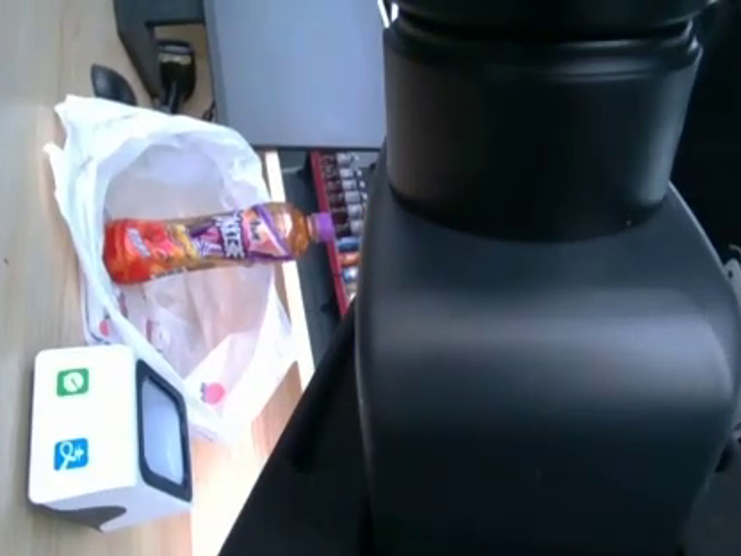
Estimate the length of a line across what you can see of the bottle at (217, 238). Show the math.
Physical size ≈ 5.0 cm
Endpoints: (215, 214), (221, 264)
Apparent size = sqrt((221 - 215)^2 + (264 - 214)^2) = 50 px
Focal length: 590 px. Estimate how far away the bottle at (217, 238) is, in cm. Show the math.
Depth = focal length * physical size / apparent size = 590 * 5.0 / 50 = 59.0 cm
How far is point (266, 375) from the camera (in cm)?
63.6
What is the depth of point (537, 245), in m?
0.065
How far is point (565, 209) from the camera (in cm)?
6.2
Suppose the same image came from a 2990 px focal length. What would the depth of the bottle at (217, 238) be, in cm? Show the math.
Depth = focal length * physical size / apparent size = 2990 * 5.0 / 50 = 299.0 cm
